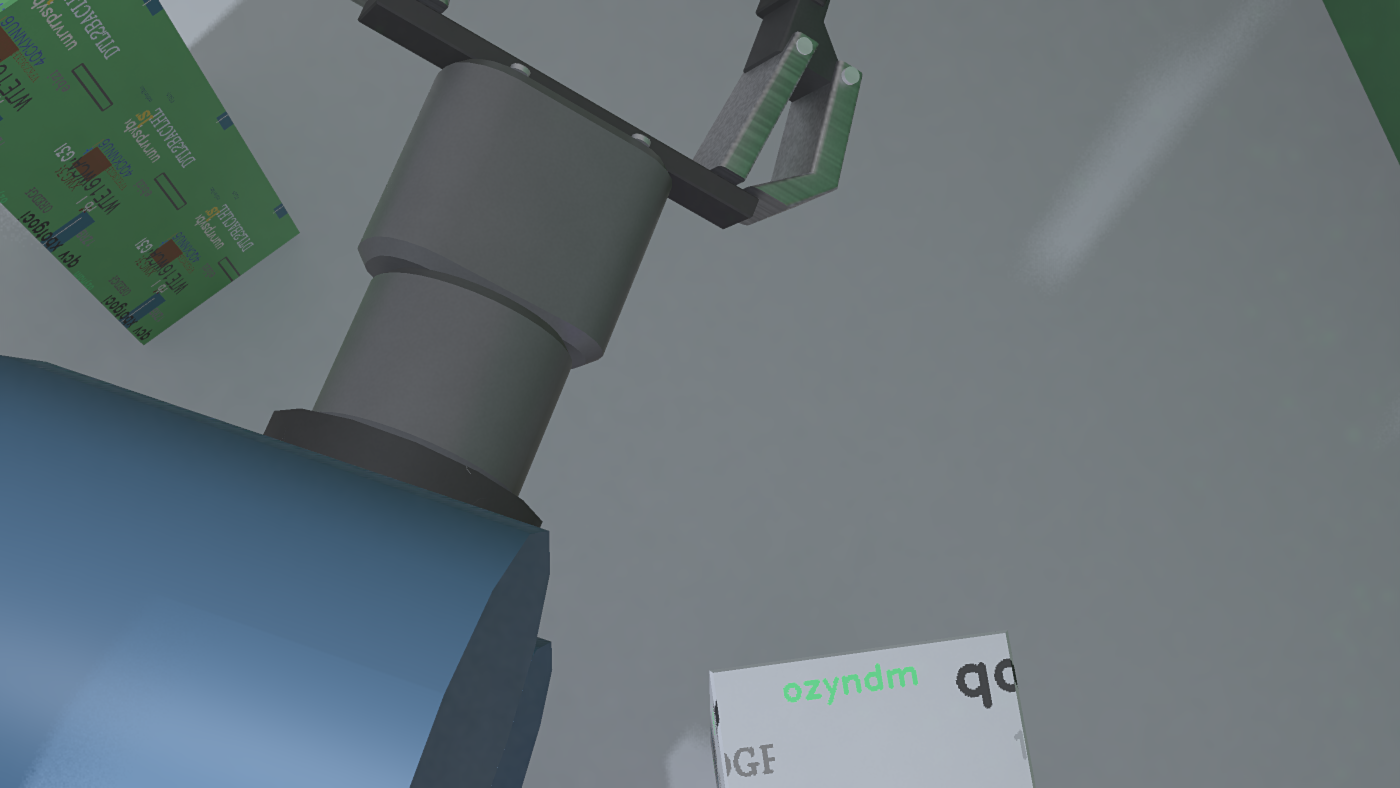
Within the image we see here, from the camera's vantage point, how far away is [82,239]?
1.930 feet

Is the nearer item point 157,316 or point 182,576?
point 182,576

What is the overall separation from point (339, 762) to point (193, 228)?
39.2cm

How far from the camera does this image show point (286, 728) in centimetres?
27.4

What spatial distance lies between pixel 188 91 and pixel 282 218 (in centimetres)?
11.2

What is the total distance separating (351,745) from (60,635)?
4.6 centimetres

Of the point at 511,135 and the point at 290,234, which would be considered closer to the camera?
the point at 511,135

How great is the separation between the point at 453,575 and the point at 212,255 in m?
0.397

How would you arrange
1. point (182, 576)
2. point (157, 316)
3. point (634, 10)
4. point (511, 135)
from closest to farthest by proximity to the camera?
point (182, 576) < point (511, 135) < point (157, 316) < point (634, 10)

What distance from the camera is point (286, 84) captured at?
704mm

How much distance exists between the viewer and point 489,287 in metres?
0.434

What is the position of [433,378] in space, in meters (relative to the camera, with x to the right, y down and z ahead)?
(-0.059, -0.003, 0.418)

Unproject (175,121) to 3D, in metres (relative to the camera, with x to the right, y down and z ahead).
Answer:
(-0.157, -0.082, 0.569)

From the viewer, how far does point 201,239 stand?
2.103 ft

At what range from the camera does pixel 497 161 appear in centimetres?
43.8

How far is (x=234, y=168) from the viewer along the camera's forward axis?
0.616 m

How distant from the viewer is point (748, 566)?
0.655m

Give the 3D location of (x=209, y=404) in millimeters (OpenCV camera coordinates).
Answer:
(-174, 4, 672)

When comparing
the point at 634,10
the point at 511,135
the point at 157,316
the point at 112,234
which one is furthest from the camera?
the point at 634,10

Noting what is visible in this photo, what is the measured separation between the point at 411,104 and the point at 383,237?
28.2 cm

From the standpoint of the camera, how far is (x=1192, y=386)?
0.671 metres

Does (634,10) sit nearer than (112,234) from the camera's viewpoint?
No

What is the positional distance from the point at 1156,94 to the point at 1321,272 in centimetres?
8.8
